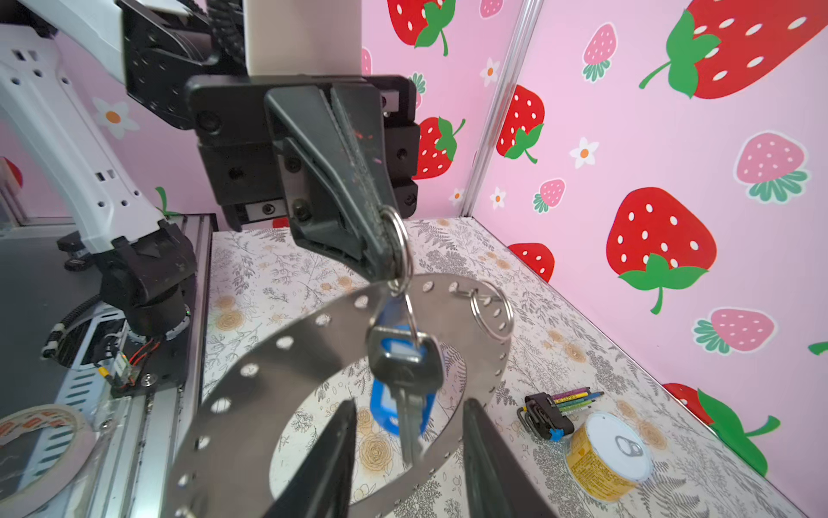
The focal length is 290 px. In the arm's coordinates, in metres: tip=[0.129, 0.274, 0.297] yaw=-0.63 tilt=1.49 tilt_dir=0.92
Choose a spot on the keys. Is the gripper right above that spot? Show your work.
Keys: pixel (403, 358)
Where the gripper would land: (406, 418)
Gap right in the image: about -0.006 m
Gap up in the image: about 0.003 m
Image right, in the arm's axes = (cos(yaw), sin(yaw)) = (cos(-0.63), sin(-0.63)) = (0.808, -0.589)
Image up, in the arm's axes = (-sin(yaw), cos(yaw)) = (0.589, 0.808)
Move = gap right * image right + gap up * image up = -0.006 * (0.808, -0.589) + 0.003 * (0.589, 0.808) = (-0.003, 0.006) m
New position = tip + move = (0.129, 0.274) + (-0.003, 0.006) = (0.126, 0.280) m
Length of the move = sqrt((-0.003)^2 + 0.006^2) = 0.007 m
Lined up (within 0.02 m)? 0.007 < 0.02, so yes
